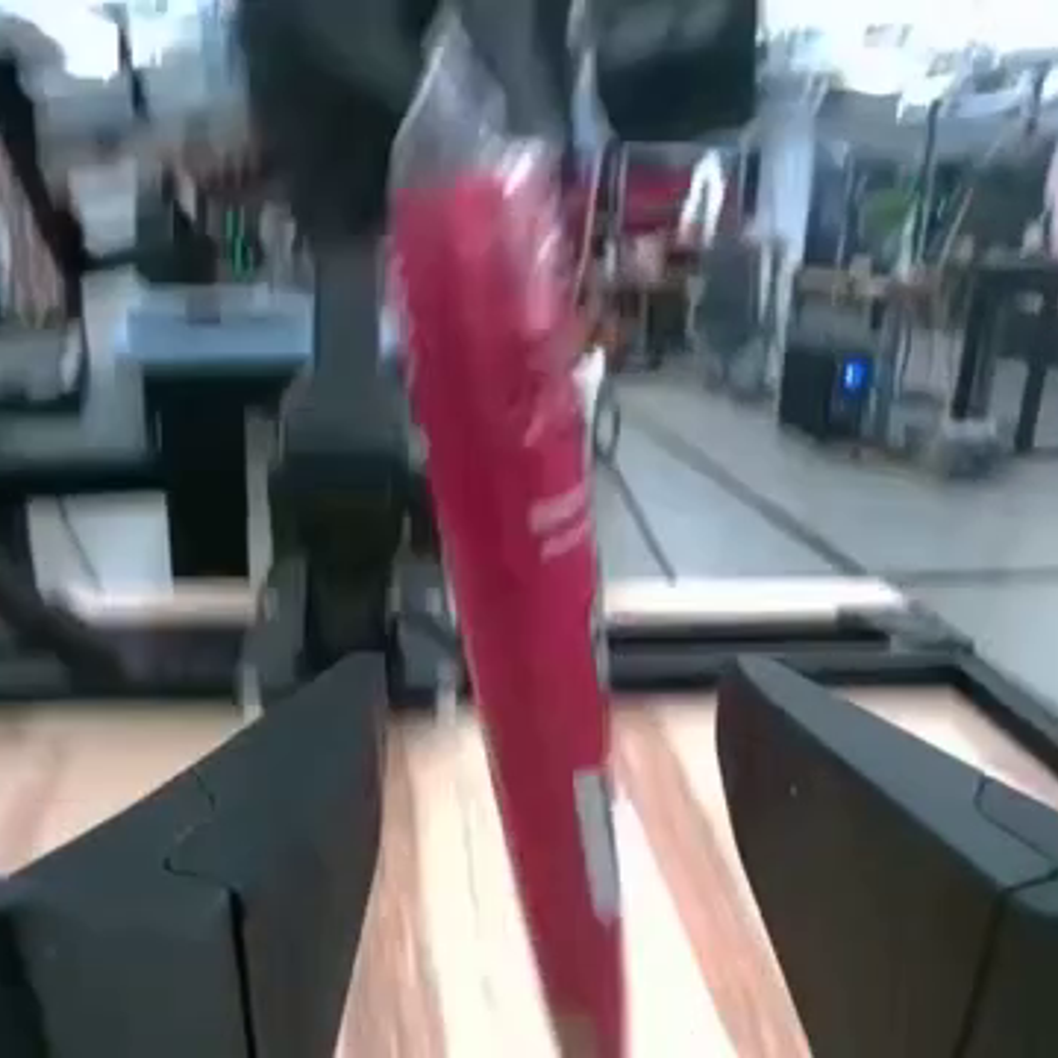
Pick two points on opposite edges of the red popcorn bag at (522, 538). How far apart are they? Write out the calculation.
True span ≈ 2.3 cm
Endpoints: (444, 549), (593, 529)
Span in pixels = sqrt((593 - 444)^2 + (549 - 529)^2) = 150 px
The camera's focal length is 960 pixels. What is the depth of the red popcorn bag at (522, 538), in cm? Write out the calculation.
Depth = focal length * true span / span in pixels = 960 * 2.3 / 150 = 14.7 cm
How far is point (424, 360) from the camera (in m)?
0.142
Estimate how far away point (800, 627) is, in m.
0.606
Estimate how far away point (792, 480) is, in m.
4.080
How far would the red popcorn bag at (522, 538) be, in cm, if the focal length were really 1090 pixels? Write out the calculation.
Depth = focal length * true span / span in pixels = 1090 * 2.3 / 150 = 16.7 cm
